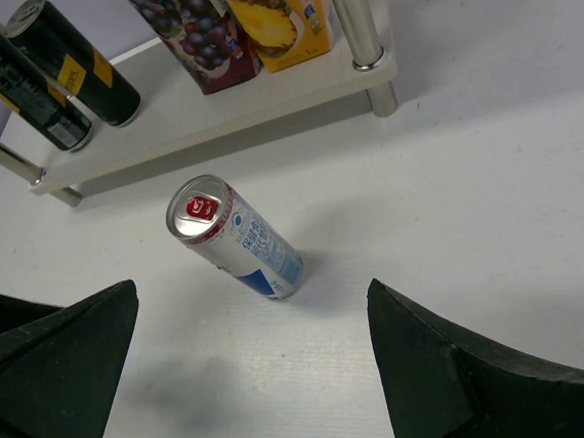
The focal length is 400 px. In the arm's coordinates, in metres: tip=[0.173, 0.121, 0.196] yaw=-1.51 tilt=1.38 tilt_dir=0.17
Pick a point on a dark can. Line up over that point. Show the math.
Dark can: at (38, 30)
Where the gripper would land: (381, 373)
Gap right in the picture ≈ -0.243 m
Gap up in the picture ≈ 0.308 m
Picture right, in the arm's axes = (cos(yaw), sin(yaw)) = (cos(-1.51), sin(-1.51)) = (0.061, -0.998)
Picture up, in the arm's axes = (-sin(yaw), cos(yaw)) = (0.998, 0.061)
Move = gap right × picture right + gap up × picture up = -0.243 × (0.061, -0.998) + 0.308 × (0.998, 0.061) = (0.293, 0.261) m
Target = tip + move = (0.173, 0.121) + (0.293, 0.261) = (0.466, 0.382) m
Distance to move = √(0.293² + 0.261²) = 0.392 m
Already lined up (within 0.02 m)? 0.392 ≥ 0.02, so no
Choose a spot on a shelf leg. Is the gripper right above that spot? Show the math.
Shelf leg: at (355, 14)
Where the gripper would land: (381, 373)
Gap right in the picture ≈ 0.039 m, ignoring height (the point only appears left of the landing spot because of the viewpoint)
Gap up in the picture ≈ 0.248 m
Picture right, in the arm's axes = (cos(yaw), sin(yaw)) = (cos(-1.51), sin(-1.51)) = (0.061, -0.998)
Picture up, in the arm's axes = (-sin(yaw), cos(yaw)) = (0.998, 0.061)
Move = gap right × picture right + gap up × picture up = 0.039 × (0.061, -0.998) + 0.248 × (0.998, 0.061) = (0.250, -0.024) m
Target = tip + move = (0.173, 0.121) + (0.250, -0.024) = (0.423, 0.097) m
Distance to move = √(0.250² + (-0.024)²) = 0.251 m
Lined up (within 0.02 m)? 0.251 ≥ 0.02, so no
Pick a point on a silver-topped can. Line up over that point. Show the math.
Silver-topped can: at (209, 217)
Where the gripper would land: (381, 373)
Gap right in the picture ≈ -0.070 m
Gap up in the picture ≈ 0.085 m
Picture right, in the arm's axes = (cos(yaw), sin(yaw)) = (cos(-1.51), sin(-1.51)) = (0.061, -0.998)
Picture up, in the arm's axes = (-sin(yaw), cos(yaw)) = (0.998, 0.061)
Move = gap right × picture right + gap up × picture up = -0.070 × (0.061, -0.998) + 0.085 × (0.998, 0.061) = (0.081, 0.075) m
Target = tip + move = (0.173, 0.121) + (0.081, 0.075) = (0.254, 0.196) m
Distance to move = √(0.081² + 0.075²) = 0.110 m
Already lined up (within 0.02 m)? 0.110 ≥ 0.02, so no
